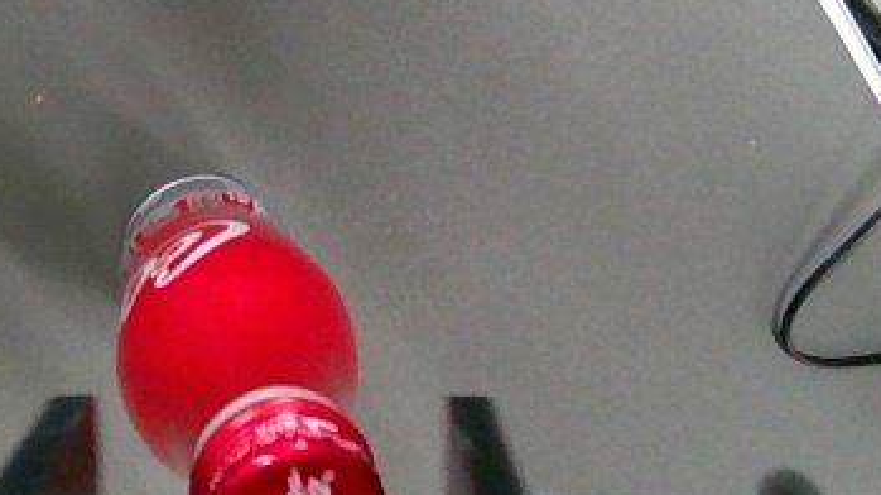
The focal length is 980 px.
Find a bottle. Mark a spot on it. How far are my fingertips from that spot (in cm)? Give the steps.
Where the fingertips would meet: at (258, 439), depth ≈ 15.5 cm
Bottle: at (238, 349), depth ≈ 17.3 cm
Ahead = object depth − fingertip depth = 17.3 − 15.5 = 1.8 cm
Right of the fingertips ≈ -0.5 cm
Down from the fingertips ≈ -1.0 cm
Total distance = √(ahead² + right² + down²) = √(1.8² + (-0.5)² + (-1.0)²) = 2.1 cm
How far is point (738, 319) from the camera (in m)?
0.357
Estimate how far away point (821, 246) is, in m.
0.363
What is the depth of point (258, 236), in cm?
21.4
